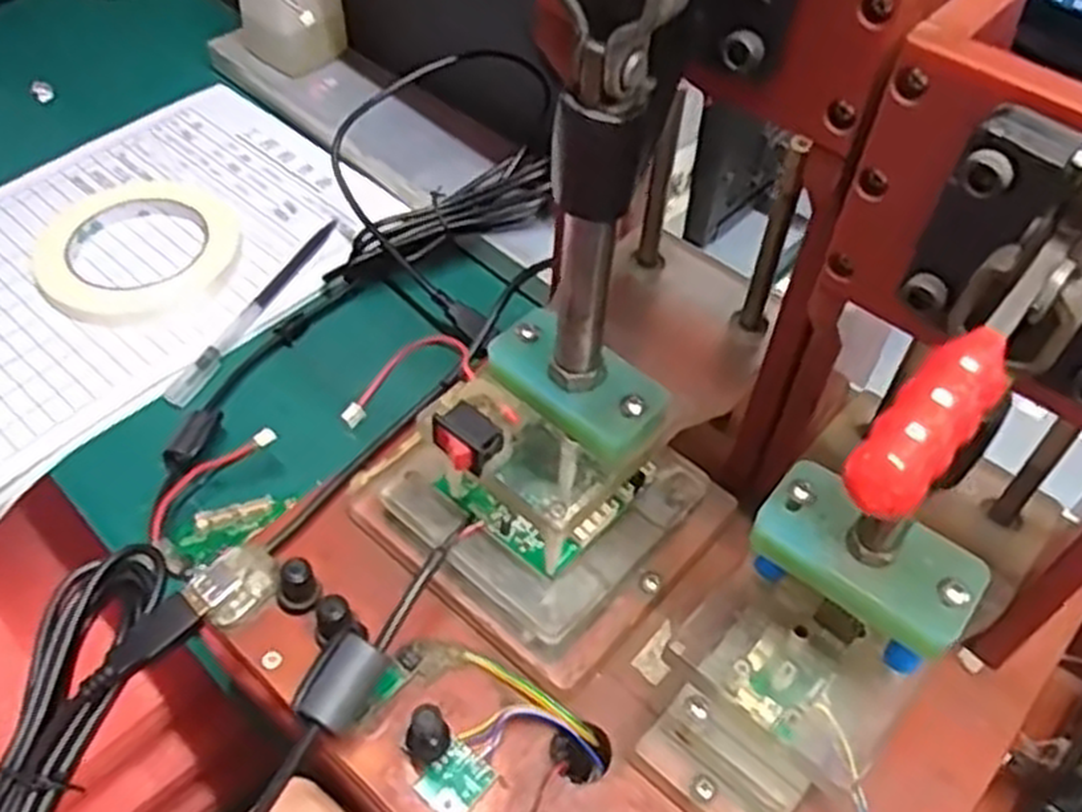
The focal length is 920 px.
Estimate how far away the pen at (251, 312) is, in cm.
53.7
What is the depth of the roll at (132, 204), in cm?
55.0
